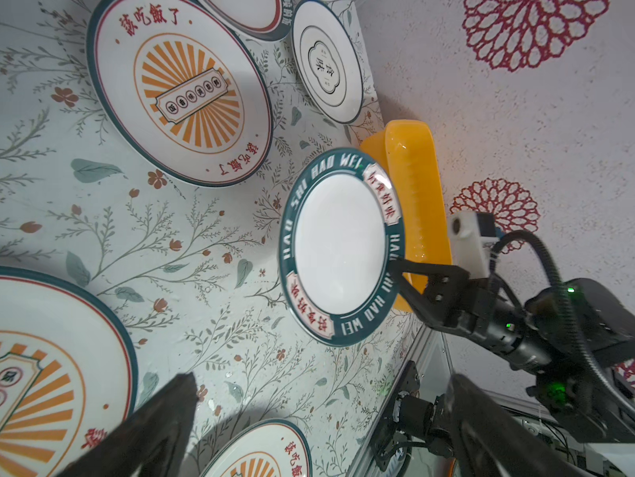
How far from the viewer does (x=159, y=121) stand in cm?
25.5

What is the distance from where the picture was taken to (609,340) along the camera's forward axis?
23.7cm

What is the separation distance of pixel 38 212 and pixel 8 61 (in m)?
0.102

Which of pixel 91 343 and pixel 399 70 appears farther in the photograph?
pixel 399 70

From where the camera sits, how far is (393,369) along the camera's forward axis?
55.2cm

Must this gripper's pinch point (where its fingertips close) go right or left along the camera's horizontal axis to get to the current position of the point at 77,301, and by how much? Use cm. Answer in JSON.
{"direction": "left", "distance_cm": 17.6}

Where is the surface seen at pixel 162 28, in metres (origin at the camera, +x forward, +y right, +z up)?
(0.260, -0.152, 0.193)

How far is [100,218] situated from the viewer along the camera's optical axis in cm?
22.1

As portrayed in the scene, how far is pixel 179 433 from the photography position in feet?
0.274

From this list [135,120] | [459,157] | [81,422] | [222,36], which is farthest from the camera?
[459,157]

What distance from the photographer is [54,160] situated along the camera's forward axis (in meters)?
0.202

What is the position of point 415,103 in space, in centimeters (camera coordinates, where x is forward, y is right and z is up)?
(60.8, 22.5, 29.2)

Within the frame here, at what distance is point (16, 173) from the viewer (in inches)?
7.40

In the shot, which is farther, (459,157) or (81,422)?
(459,157)

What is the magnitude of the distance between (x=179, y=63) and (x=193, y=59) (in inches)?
0.67

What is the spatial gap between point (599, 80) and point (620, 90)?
3.2cm

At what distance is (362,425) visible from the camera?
18.12 inches

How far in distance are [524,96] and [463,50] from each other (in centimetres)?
14.1

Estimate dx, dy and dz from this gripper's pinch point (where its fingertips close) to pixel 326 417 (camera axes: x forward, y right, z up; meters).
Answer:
(0.303, 0.013, -0.199)

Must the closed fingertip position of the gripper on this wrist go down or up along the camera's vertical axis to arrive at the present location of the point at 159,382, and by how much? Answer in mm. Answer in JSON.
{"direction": "down", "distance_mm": 74}

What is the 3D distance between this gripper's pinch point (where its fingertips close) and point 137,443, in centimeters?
5.3

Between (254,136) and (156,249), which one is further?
(254,136)

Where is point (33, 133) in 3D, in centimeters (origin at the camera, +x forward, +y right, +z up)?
(19.6, -20.8, 7.3)

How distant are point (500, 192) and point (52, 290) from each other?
709 mm

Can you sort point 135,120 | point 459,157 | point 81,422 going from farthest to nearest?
point 459,157
point 135,120
point 81,422

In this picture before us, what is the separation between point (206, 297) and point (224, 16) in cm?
29.0

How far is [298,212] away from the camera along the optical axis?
0.741 ft
